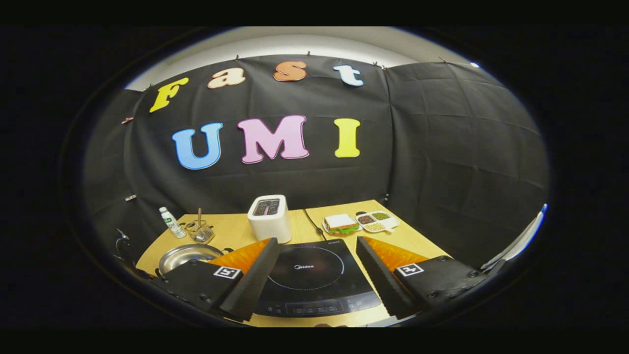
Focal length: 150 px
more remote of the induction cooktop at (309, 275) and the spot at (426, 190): The spot at (426, 190)
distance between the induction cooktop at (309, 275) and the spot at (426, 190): 32 inches
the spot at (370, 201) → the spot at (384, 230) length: 13 inches
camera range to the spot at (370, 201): 32 inches
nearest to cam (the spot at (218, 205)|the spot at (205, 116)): The spot at (205, 116)
